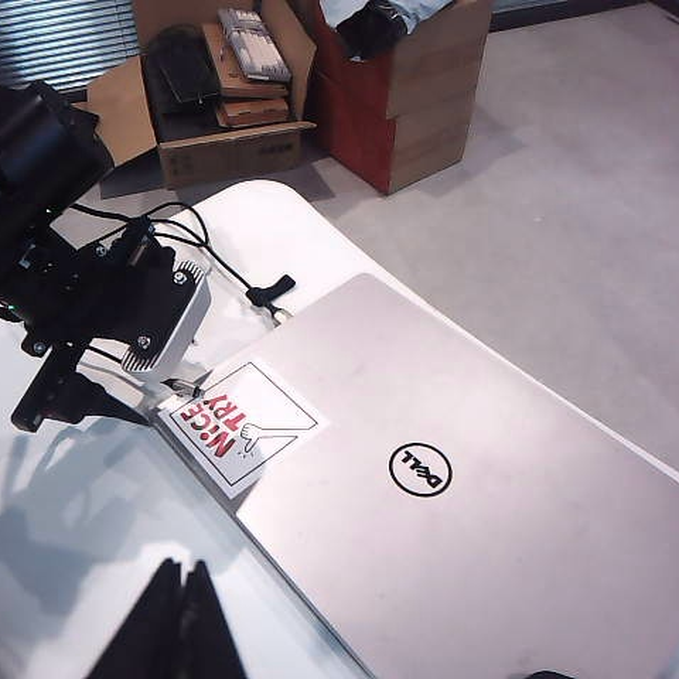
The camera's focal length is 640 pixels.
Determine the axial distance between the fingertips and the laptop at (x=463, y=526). About 0.219m along the axis.
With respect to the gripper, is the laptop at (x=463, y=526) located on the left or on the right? For the laptop at (x=463, y=526), it's right.
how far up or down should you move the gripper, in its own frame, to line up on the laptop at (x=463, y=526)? Shift 0.226m down.
